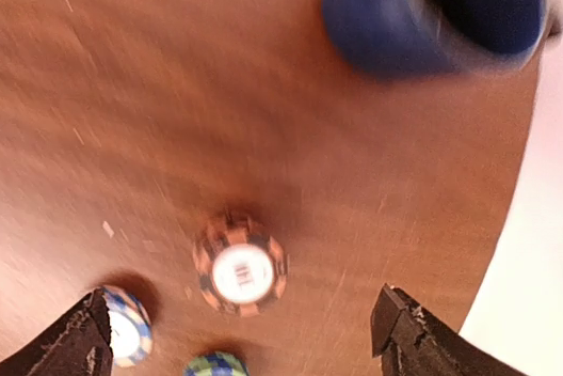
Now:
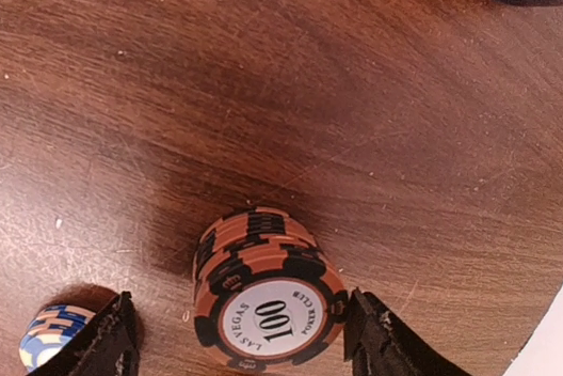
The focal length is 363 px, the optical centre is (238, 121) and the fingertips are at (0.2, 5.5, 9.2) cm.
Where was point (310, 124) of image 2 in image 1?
[263, 164]
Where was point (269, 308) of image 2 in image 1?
[240, 267]
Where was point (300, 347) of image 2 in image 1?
[260, 296]
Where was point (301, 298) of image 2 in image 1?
[258, 261]
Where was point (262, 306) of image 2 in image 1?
[236, 265]
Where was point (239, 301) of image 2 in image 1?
[223, 263]
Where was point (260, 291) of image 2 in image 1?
[235, 256]
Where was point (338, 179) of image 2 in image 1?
[282, 197]
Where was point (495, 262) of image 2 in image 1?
[406, 258]
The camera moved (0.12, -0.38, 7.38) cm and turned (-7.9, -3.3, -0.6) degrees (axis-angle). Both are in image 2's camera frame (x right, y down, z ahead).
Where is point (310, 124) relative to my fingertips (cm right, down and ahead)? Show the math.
In image 1: (263, 164)
Lens distortion: small
Without the rotation = (263, 164) rotated by (7.9, 3.3, 0.6) degrees = (284, 114)
Shift in x = 284 - 310 = -26 px
Pixels from centre = 284 - 238 = 46 px
Depth = (focal length * move right - pixels from centre * move ahead) / shift = (363 * 0.12 - 46 * 7.38) / (-26) = (43.56 - 339.48) / (-26) = -295.92 / (-26) = 11.4 cm
Right of the camera = (x - centre x) * depth / focal length = (310 - 238) * 11.4 / 363 = 2.3 cm
Down from the camera = (y - centre y) * depth / focal length = (124 - 121) * 11.4 / 363 = 0.1 cm
Offset = (right, down, depth) - fingertips = (2.3, 0.1, 11.4) - (0.2, 5.5, 9.2) = (2.1, -5.4, 2.2) cm
Is that point where the fingertips would close? no
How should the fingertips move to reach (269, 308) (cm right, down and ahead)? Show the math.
In image 1: (240, 267)
Lens distortion: significant, but it mostly cancels in the depth
Without the rotation = (240, 267) rotated by (7.9, 3.3, 0.6) degrees = (259, 212)
Shift in y = 212 - 308 = -96 px
Pixels from centre = 212 - 121 = 91 px
Depth = (focal length * move down - pixels from centre * move ahead) / shift = (363 * (-0.38) - 91 * 7.38) / (-96) = (-137.94 - 671.58) / (-96) = -809.52 / (-96) = 8.4 cm
Right of the camera ~ 0.8 cm
Down from the camera ~ 4.8 cm
Offset = (right, down, depth) - fingertips = (0.8, 4.8, 8.4) - (0.2, 5.5, 9.2) = (0.6, -0.7, -0.8) cm
Is that point where the fingertips would close? yes
